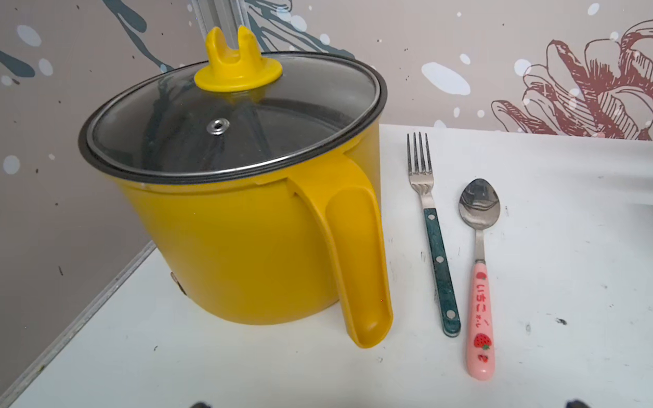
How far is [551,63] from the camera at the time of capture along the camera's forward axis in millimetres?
377

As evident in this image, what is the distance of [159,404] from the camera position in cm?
21.7

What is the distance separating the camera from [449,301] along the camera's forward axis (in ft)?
0.742

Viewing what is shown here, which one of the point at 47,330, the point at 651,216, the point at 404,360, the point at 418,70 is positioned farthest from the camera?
the point at 418,70

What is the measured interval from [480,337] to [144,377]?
0.206 meters

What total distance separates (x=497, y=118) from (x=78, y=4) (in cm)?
43.5

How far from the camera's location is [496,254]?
26.0 cm

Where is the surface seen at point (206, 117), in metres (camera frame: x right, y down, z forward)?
(-0.058, -0.040, 0.191)

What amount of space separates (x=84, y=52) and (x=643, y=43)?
1.786ft

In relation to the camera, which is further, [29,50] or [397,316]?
[29,50]

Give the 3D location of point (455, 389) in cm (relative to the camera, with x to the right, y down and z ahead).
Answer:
(7.5, 10.0, 18.9)

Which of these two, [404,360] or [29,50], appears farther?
[29,50]

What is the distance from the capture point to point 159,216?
18.8 centimetres

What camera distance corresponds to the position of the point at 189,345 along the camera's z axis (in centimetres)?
24.4

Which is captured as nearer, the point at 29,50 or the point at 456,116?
the point at 29,50

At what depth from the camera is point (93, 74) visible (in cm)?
34.5

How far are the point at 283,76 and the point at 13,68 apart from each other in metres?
0.207

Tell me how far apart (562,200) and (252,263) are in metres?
0.280

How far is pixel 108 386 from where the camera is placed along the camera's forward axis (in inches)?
9.14

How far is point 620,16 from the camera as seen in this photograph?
33.2cm

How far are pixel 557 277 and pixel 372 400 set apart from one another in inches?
6.26

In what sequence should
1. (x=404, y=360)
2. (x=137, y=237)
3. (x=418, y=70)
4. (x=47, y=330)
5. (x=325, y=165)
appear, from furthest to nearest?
(x=418, y=70) > (x=137, y=237) > (x=47, y=330) > (x=404, y=360) > (x=325, y=165)

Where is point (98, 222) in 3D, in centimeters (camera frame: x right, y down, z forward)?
(-20.1, 1.7, 35.6)
